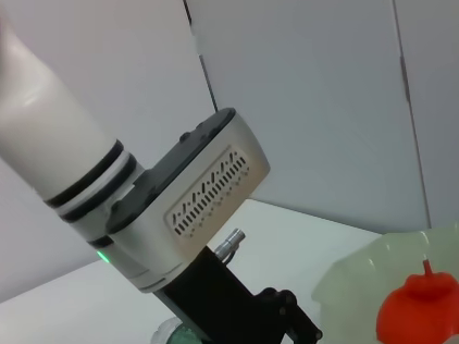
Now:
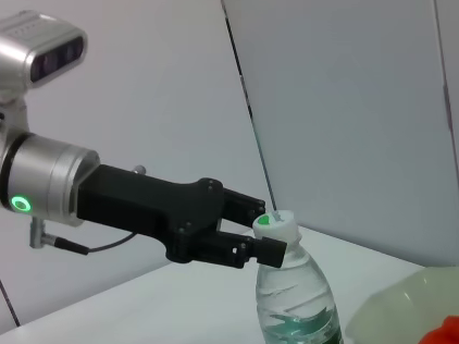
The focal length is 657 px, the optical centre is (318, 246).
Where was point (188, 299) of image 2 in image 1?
hidden
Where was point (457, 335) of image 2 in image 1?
[419, 293]
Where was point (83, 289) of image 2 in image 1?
[45, 271]
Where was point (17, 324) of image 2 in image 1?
out of view
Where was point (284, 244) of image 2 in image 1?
moved
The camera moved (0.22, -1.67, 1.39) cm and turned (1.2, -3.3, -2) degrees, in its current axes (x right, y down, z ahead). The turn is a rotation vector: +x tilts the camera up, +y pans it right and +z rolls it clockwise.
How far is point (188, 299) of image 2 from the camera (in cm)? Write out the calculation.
Same point in image 1: hidden, so can't triangulate
Depth ≈ 83.8 cm
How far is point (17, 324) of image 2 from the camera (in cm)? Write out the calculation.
Same point in image 1: out of view, so can't triangulate
Depth ≈ 88.9 cm
